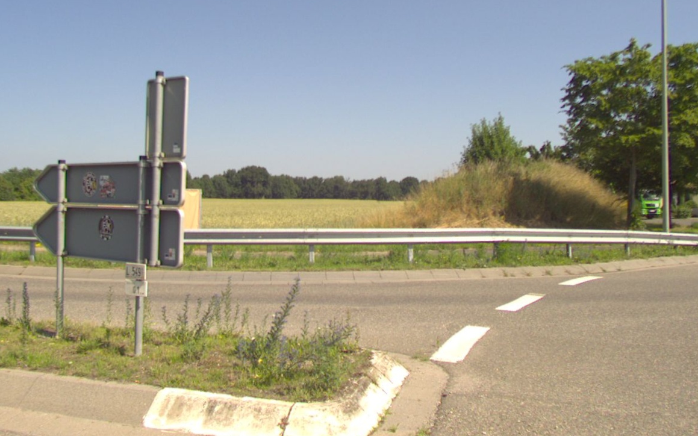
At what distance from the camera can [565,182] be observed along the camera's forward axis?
31236mm

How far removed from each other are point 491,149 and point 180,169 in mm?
41297

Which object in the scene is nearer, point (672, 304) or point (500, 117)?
point (672, 304)

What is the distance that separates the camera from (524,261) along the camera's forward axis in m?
12.7

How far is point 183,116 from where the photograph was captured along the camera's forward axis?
4.51 meters

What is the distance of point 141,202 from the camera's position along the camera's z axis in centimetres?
459

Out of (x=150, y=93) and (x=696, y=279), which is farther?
(x=696, y=279)

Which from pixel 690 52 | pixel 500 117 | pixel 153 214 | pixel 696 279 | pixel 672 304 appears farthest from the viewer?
pixel 500 117

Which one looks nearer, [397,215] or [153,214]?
[153,214]

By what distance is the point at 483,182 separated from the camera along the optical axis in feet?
85.8

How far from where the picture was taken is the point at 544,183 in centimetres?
2780

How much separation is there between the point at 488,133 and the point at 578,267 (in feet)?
110

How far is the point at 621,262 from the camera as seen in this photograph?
44.7 ft

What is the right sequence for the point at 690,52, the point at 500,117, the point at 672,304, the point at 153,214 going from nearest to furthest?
the point at 153,214, the point at 672,304, the point at 690,52, the point at 500,117

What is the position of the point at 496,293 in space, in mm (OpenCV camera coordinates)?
(2271, 1135, 9652)

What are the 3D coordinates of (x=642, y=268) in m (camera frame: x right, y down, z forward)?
(6.38, 1.07, 13.80)

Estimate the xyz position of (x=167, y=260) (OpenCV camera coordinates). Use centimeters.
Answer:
(-143, 32, 461)

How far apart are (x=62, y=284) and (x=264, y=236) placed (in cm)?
371

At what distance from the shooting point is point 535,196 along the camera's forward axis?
88.4 feet

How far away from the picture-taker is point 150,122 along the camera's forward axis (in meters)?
4.66

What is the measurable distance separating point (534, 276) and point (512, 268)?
42 centimetres

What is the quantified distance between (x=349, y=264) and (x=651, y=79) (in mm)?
16429

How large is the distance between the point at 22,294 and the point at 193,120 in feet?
20.8
